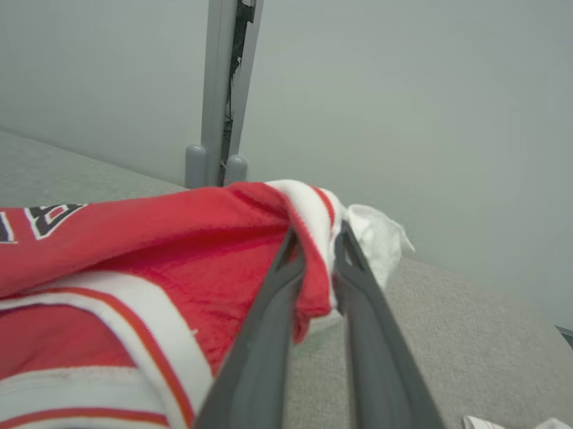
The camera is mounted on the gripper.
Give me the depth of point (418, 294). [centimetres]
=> 27.2 cm or so.
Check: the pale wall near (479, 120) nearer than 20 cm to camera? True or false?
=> false
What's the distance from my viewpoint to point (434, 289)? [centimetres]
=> That's 28.6 cm.
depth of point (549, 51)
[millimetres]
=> 353 mm, roughly.
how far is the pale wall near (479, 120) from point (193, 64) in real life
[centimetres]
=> About 46.5 cm, straight-line.
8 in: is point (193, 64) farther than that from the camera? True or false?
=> true
